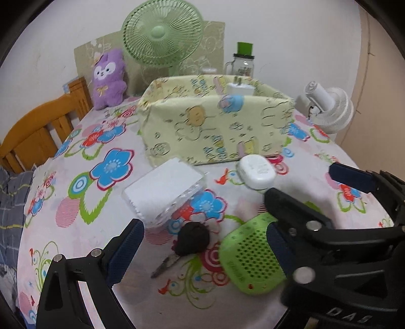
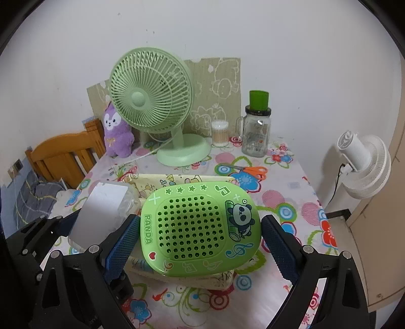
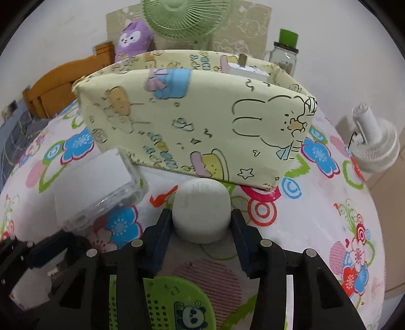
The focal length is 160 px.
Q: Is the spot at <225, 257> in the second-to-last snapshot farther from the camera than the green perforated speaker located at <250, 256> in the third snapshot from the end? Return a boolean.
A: False
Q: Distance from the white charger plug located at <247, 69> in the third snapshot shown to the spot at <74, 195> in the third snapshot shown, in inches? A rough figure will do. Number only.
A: 8
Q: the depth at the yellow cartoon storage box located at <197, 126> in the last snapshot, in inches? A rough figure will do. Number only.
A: 4
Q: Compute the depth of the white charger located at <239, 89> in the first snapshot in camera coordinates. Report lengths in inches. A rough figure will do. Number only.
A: 9
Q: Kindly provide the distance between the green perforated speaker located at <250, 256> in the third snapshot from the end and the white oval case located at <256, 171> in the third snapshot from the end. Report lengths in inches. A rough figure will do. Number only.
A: 4
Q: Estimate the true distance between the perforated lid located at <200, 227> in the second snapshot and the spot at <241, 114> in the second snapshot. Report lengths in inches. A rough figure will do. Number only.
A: 19
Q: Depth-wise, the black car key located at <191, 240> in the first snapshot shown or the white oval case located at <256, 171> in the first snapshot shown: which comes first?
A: black car key
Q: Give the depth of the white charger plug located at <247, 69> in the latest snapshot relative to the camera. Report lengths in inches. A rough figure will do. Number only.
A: 5
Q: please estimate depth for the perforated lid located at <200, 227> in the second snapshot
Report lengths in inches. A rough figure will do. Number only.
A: 4
